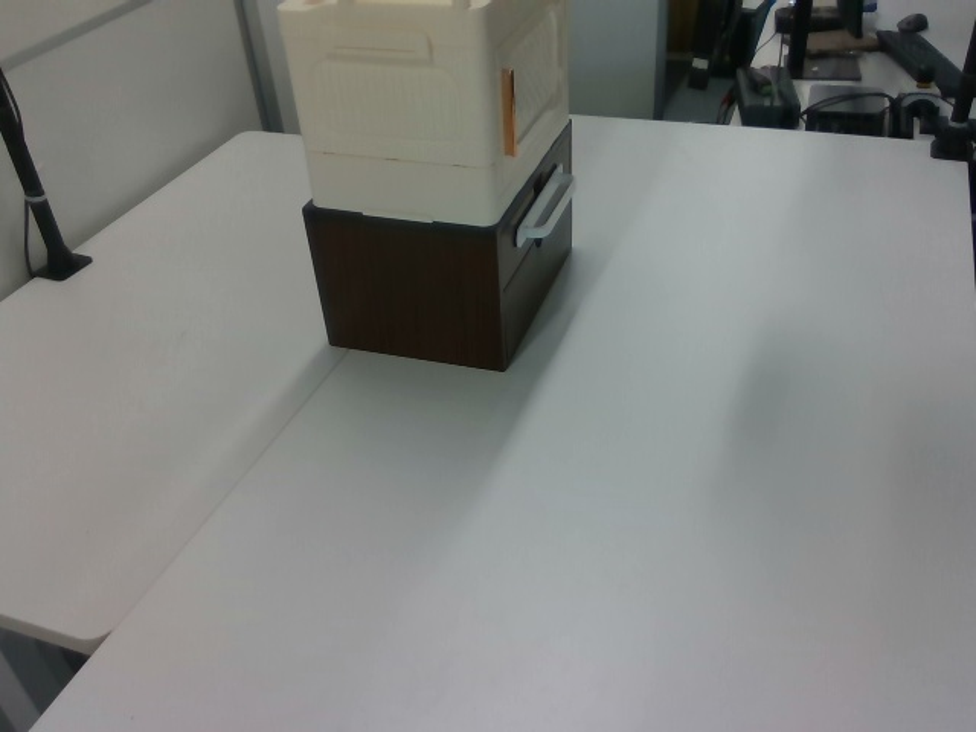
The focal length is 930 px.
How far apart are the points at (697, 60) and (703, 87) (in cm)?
3.4
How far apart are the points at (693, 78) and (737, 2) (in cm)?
8.9
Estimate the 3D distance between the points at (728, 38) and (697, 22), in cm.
12.5
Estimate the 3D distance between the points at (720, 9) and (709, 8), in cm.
1.1
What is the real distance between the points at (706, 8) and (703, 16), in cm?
0.8
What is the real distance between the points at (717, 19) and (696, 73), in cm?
6.8
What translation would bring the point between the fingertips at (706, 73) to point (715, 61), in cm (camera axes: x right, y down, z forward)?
1.8, -2.4, 3.1
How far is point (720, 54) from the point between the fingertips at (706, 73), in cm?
4.5
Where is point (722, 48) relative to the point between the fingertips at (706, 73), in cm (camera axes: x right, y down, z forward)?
2.2, -3.6, 1.9
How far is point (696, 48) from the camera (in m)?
0.990
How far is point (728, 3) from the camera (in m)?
0.993
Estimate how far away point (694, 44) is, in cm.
98.8
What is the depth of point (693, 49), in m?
0.991
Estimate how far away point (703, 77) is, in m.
1.021
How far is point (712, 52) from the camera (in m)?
0.988
